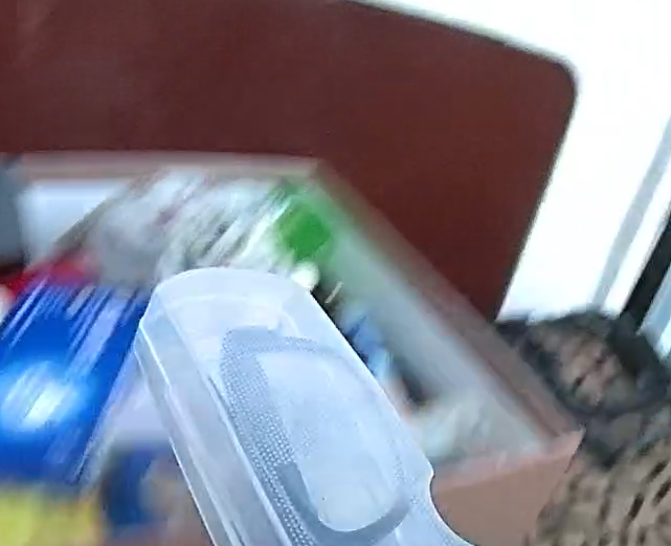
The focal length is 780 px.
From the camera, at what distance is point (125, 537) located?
0.229m

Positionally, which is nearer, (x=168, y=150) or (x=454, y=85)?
(x=168, y=150)

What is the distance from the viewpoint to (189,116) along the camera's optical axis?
45.1 cm

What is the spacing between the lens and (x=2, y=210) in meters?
0.322

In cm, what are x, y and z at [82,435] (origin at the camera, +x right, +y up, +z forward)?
(-8.2, -5.0, 23.7)

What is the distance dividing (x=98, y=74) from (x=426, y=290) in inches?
8.46

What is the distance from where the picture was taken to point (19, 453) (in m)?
0.225

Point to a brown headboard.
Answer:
[39,60]

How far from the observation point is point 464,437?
32.9 cm

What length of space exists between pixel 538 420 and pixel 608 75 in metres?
0.450

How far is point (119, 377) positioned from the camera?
0.886 feet

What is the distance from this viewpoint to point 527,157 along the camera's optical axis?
0.598 m

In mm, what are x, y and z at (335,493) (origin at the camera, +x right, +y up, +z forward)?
(0, -41, 141)

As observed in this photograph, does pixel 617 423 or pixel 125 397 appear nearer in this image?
pixel 125 397

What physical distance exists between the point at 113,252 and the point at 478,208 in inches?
13.40

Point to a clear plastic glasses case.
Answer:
(311,437)

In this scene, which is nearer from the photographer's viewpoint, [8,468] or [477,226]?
[8,468]

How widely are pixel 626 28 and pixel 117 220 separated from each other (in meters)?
0.512

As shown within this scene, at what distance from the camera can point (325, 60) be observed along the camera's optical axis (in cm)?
47.6
